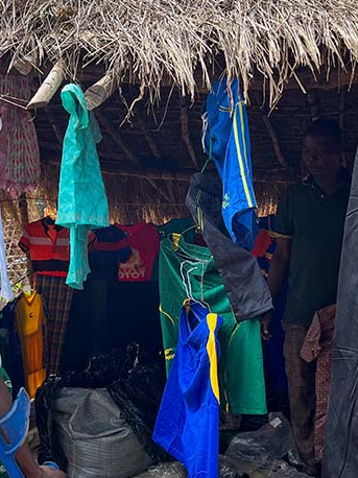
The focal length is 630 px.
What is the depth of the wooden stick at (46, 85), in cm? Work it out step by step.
Edge pixels: (63, 61), (31, 109)
Physical size ≈ 22.4 cm
Apparent size = sqrt((63 - 31)^2 + (109 - 61)^2) = 58 px
Distance from the camera = focal length * physical size / apparent size = 630 * 22.4 / 58 = 243.3 cm
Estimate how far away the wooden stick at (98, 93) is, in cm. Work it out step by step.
Edge pixels: (86, 103), (116, 78)
Physical size ≈ 15.5 cm
Apparent size = sqrt((116 - 86)^2 + (103 - 78)^2) = 39 px
Distance from the camera = focal length * physical size / apparent size = 630 * 15.5 / 39 = 250.4 cm
